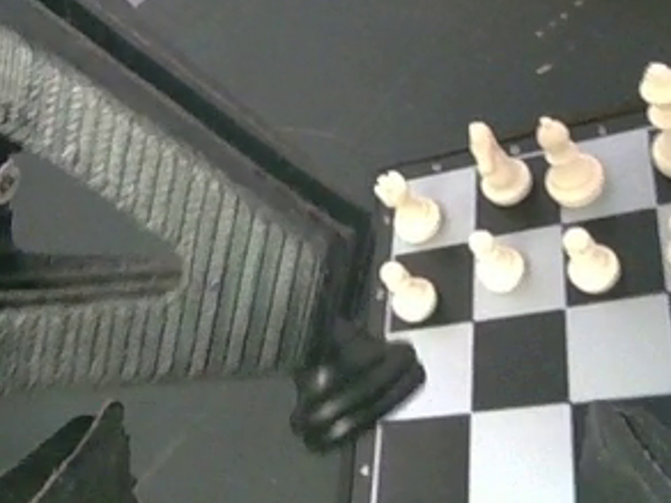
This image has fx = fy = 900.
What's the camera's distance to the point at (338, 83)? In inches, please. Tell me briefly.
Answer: The camera is separated from the point at (338, 83) by 16.7 inches.
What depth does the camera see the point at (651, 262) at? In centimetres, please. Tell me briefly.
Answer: The point at (651, 262) appears at a camera distance of 28.2 centimetres.
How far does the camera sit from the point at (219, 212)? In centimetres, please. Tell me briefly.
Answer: Looking through the camera, the point at (219, 212) is about 9.0 centimetres away.
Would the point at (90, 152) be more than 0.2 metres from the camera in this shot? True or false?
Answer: false
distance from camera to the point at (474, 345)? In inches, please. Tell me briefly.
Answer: The point at (474, 345) lies at roughly 11.8 inches from the camera.
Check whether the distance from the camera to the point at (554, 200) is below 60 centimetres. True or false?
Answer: true
